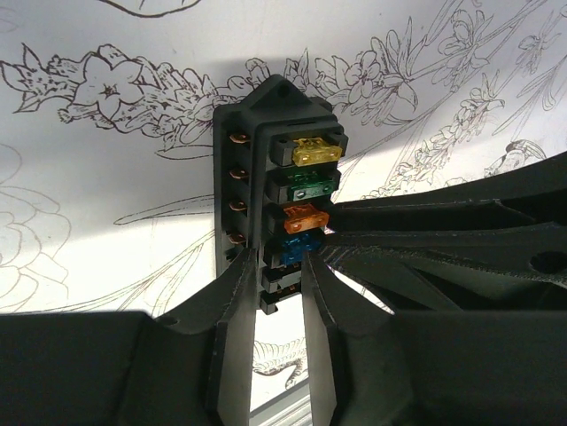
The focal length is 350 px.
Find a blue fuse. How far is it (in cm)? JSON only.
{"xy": [306, 241], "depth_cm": 14.8}
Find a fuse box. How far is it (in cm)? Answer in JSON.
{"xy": [280, 139], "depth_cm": 12.3}
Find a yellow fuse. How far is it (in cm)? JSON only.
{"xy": [314, 151], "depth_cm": 12.4}
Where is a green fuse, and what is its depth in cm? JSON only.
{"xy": [307, 185], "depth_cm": 13.0}
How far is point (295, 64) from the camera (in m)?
0.140
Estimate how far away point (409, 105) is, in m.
0.190
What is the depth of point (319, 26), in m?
0.136
